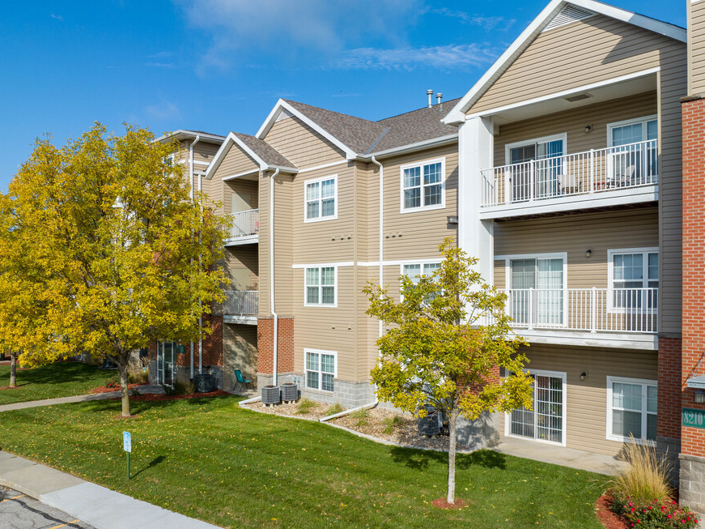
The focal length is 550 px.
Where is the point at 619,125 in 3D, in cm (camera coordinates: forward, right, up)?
(1500, 723, 377)

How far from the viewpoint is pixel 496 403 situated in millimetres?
11230

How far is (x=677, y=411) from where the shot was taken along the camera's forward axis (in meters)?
12.3

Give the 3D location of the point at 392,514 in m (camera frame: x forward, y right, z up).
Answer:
(10.64, 0.78, -4.87)

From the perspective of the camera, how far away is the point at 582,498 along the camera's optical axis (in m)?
11.6

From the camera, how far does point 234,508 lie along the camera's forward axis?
10947 mm

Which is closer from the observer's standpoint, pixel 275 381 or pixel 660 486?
pixel 660 486

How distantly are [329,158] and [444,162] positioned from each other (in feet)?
16.8

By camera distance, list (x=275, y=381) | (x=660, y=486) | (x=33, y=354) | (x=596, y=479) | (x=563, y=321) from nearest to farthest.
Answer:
(x=660, y=486)
(x=596, y=479)
(x=563, y=321)
(x=33, y=354)
(x=275, y=381)

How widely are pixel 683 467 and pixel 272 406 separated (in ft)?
46.6

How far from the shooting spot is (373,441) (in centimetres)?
1622

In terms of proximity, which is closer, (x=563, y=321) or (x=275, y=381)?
(x=563, y=321)

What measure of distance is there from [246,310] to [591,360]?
1424cm

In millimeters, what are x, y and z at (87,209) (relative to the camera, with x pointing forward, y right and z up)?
(19109, -9406, 1957)

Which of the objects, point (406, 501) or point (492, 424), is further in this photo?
point (492, 424)

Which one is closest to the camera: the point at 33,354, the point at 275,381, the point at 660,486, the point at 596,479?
the point at 660,486

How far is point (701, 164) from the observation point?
11.4 meters

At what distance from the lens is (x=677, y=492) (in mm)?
11846

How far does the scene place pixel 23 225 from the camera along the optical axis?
20377 mm

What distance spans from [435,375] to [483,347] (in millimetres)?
1341

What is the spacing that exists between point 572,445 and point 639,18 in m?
11.3

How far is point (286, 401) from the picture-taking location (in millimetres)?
21881

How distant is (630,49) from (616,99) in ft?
5.26
